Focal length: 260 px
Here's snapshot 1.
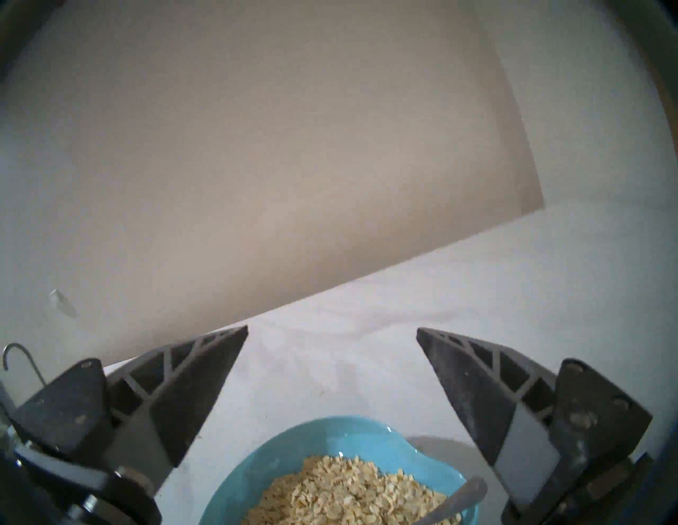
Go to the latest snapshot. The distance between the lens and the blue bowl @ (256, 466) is 23.6 centimeters.
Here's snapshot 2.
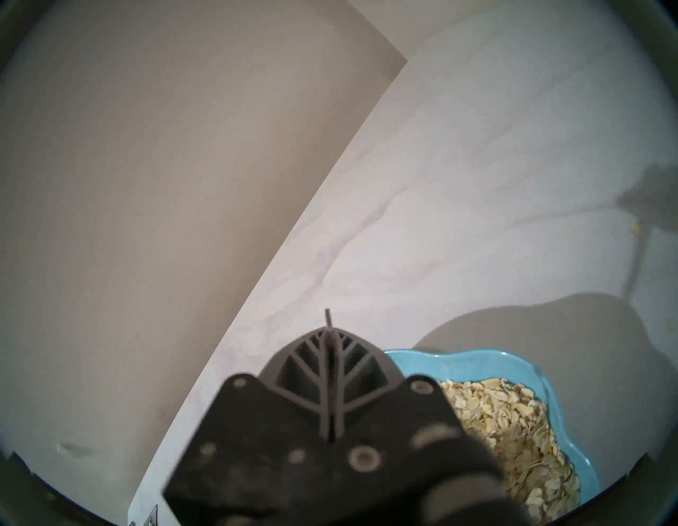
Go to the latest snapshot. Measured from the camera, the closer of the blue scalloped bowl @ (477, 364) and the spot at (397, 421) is the spot at (397, 421).
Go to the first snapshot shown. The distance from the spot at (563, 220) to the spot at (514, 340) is 51.9 centimeters.
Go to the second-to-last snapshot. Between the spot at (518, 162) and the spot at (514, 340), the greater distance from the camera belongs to the spot at (518, 162).
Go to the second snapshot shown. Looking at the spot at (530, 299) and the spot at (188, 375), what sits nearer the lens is the spot at (530, 299).
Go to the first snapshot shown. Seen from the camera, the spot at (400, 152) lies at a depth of 85.3 centimeters.
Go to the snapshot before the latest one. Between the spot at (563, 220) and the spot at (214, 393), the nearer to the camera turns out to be the spot at (214, 393).
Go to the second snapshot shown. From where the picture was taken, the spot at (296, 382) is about 9.0 centimeters away.
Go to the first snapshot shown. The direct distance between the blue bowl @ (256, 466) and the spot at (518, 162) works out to 111.4 centimeters.
